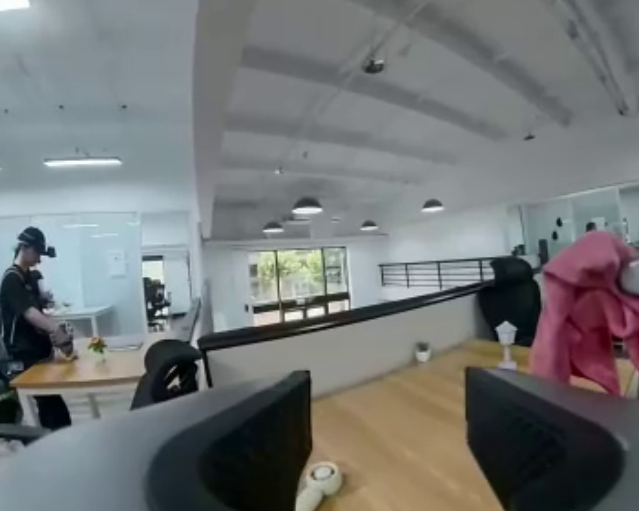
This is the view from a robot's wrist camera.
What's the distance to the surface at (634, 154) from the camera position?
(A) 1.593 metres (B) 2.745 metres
(B)
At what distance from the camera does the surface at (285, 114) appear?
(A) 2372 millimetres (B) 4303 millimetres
(B)
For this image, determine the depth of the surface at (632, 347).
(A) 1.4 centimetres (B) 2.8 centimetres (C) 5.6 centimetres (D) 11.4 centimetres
(D)
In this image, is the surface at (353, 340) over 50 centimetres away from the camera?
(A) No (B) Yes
(B)
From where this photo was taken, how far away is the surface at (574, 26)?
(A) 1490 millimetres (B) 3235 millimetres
(A)
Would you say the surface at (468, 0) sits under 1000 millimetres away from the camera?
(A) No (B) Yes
(A)
